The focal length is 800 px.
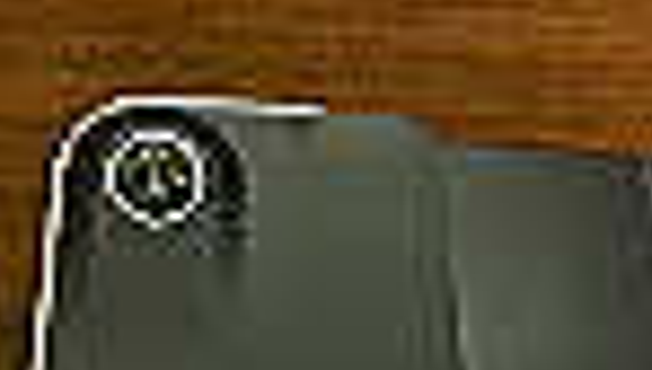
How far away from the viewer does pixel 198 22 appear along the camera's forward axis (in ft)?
2.585

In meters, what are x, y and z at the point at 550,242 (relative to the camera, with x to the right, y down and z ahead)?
(0.147, 0.038, 0.518)

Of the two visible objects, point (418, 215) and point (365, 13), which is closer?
point (418, 215)

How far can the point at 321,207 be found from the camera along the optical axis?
46.8 cm

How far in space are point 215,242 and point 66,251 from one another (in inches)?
3.11

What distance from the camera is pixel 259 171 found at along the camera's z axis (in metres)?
0.469

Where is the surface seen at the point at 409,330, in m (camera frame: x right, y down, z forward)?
(0.047, 0.083, 0.447)

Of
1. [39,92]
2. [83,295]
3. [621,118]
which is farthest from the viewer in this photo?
[621,118]

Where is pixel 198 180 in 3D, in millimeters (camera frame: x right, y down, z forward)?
(-71, -2, 454)

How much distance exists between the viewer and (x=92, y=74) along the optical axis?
715 mm

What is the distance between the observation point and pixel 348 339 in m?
0.440

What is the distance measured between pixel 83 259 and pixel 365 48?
0.457 metres

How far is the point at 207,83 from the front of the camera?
0.578m

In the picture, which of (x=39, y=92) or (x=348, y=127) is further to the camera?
(x=39, y=92)

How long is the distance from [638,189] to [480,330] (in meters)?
0.164

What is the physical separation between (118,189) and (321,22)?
42.0 cm

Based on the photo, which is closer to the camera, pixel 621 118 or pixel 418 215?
pixel 418 215

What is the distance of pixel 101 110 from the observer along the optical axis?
0.468 metres

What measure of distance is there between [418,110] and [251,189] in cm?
33.8

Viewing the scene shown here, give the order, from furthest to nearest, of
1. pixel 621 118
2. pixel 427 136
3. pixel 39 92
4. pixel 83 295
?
pixel 621 118 > pixel 39 92 > pixel 427 136 > pixel 83 295

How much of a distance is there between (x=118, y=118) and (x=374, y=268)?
6.63 inches

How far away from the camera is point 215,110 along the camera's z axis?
1.569ft

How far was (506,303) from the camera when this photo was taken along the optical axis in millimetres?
495
